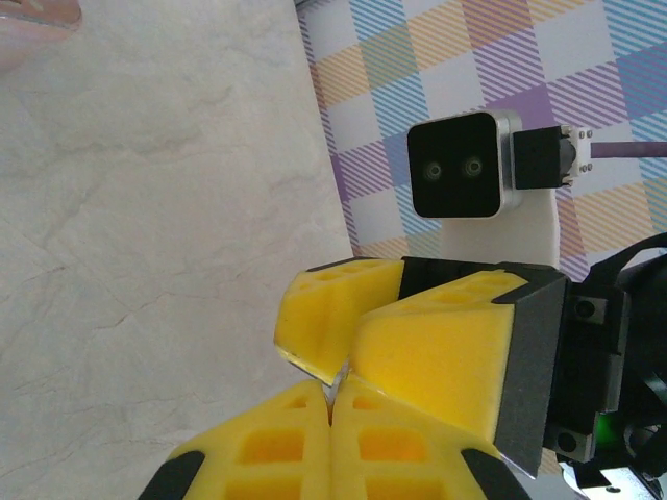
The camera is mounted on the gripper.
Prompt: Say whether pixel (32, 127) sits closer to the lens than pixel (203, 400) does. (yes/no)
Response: yes

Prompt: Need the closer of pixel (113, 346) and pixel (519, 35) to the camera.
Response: pixel (113, 346)

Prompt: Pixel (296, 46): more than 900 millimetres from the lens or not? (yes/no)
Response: no

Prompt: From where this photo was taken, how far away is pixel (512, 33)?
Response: about 625 millimetres

